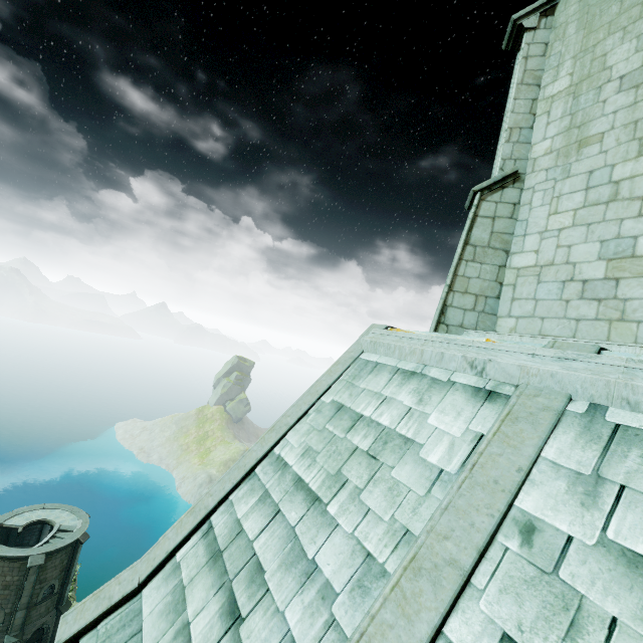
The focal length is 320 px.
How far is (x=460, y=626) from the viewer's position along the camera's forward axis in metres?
2.70

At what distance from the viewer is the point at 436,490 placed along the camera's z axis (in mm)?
3742

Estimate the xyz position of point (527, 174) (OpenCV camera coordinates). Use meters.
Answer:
(4.51, -3.21, 7.02)

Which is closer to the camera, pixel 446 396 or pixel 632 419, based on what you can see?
pixel 632 419

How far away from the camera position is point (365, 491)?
168 inches

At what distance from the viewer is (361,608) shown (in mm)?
3229

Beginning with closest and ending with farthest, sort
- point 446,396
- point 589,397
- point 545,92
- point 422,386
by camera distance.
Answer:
point 589,397, point 446,396, point 422,386, point 545,92

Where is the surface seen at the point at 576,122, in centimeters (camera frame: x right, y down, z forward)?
(508, -398, 641)

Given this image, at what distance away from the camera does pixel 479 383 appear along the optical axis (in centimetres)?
459

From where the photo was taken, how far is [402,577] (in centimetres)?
317

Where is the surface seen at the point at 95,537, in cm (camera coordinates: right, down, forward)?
(-3841, 3670, 5475)

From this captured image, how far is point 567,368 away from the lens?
3879mm

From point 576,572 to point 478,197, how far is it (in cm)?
680

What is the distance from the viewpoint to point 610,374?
352cm

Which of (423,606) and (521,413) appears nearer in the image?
(423,606)

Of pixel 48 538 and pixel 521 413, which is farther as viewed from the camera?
pixel 48 538

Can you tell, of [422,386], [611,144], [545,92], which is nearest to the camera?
[422,386]

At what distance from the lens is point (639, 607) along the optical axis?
226 cm

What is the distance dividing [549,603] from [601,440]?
158 cm

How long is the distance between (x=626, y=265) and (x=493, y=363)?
2.95 meters

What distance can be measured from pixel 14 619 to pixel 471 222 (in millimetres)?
38281

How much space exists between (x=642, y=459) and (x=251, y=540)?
15.6 feet

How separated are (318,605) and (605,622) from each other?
8.35 feet
